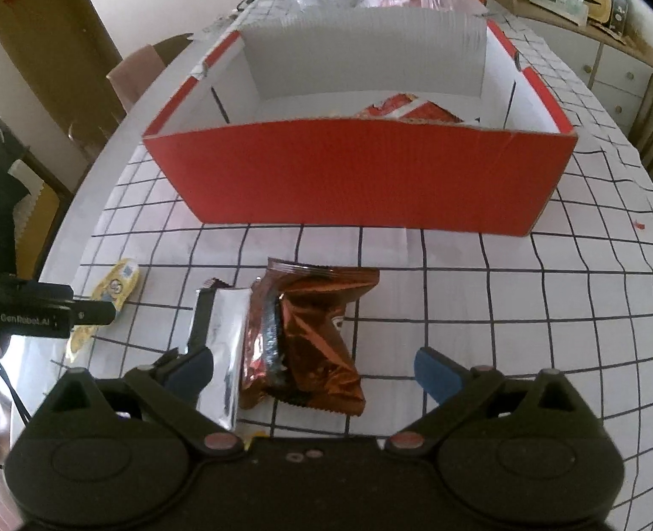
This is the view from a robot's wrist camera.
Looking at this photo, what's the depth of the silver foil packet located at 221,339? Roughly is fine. 8 in
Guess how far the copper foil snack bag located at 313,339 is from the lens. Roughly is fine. 6 in
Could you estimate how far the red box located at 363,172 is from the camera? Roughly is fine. 7 in
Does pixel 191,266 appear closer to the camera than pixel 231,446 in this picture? no
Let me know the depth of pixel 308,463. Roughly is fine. 2 in
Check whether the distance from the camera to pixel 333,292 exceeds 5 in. yes
